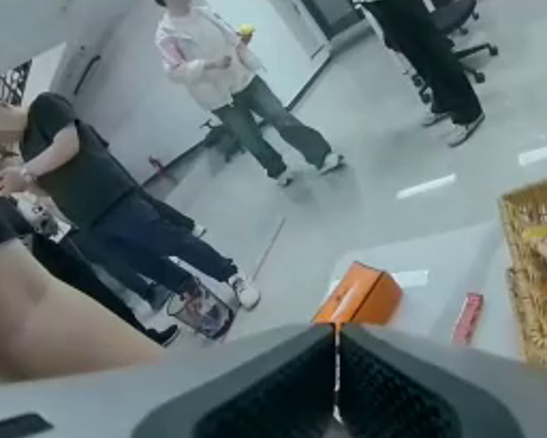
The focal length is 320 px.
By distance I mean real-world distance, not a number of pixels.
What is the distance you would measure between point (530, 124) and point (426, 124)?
0.676 m

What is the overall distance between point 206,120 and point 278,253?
361.9cm

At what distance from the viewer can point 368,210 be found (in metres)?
1.578

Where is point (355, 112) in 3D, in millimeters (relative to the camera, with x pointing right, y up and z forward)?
(713, 944, 2686)

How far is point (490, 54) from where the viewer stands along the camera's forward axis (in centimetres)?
175.6

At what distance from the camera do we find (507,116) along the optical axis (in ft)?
4.151

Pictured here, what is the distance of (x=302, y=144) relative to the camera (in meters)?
2.194

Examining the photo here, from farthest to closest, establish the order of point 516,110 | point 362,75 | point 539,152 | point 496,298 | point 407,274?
1. point 362,75
2. point 516,110
3. point 539,152
4. point 407,274
5. point 496,298

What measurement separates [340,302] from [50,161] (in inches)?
53.88

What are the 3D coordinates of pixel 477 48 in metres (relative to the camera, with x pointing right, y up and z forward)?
(1.378, 1.162, 1.731)

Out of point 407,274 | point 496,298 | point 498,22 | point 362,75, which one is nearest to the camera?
point 496,298

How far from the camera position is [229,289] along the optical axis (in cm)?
198.9

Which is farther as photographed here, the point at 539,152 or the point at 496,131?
the point at 496,131

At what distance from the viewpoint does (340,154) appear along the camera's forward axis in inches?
85.83

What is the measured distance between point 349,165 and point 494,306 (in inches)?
67.87

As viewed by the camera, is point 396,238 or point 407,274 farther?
point 396,238

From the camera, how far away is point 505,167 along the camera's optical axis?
1096mm

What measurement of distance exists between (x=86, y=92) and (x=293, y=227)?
5.151m

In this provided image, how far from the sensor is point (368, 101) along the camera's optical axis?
2.676 metres

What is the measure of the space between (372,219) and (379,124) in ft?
3.242

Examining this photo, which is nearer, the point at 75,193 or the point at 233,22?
the point at 75,193

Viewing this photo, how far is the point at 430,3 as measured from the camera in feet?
6.685

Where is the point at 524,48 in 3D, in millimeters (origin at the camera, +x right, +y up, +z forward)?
(1606, 1087, 1505)
